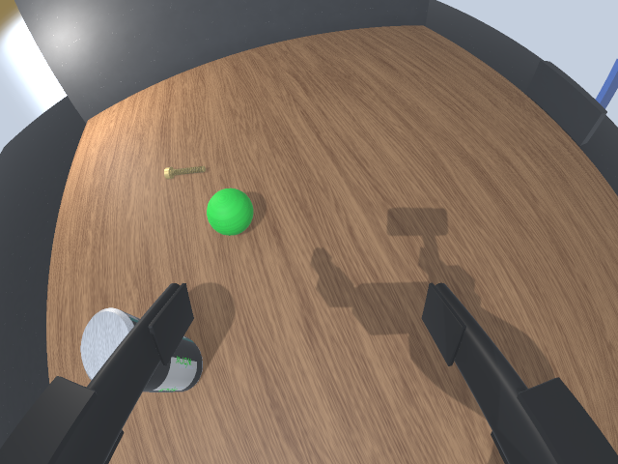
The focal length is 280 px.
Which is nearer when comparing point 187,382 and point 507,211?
point 187,382

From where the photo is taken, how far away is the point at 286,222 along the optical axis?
1.116 ft

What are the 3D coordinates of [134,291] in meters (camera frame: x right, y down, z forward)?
(-0.229, 0.078, 0.306)

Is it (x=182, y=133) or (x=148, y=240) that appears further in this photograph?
(x=182, y=133)

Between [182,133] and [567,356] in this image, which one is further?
[182,133]

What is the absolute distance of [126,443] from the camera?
20.8cm

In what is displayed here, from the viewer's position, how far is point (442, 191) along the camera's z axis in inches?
13.68

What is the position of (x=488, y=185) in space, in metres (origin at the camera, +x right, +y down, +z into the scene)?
(0.268, -0.070, 0.349)

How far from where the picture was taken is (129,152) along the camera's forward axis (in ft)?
1.478

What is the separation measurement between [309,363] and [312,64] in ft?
1.932

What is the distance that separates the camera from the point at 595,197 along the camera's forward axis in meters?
0.323

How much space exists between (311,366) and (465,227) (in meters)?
0.253

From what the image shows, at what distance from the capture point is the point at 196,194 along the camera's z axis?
376 millimetres

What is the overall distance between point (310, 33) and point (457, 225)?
66.7 centimetres

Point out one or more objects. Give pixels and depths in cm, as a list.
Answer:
- ball (230,212): 29.3 cm
- bolt (172,172): 38.7 cm
- can (113,333): 16.0 cm

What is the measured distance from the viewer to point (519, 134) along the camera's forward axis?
15.92 inches

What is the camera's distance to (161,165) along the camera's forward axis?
1.367ft

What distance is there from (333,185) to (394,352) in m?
0.222
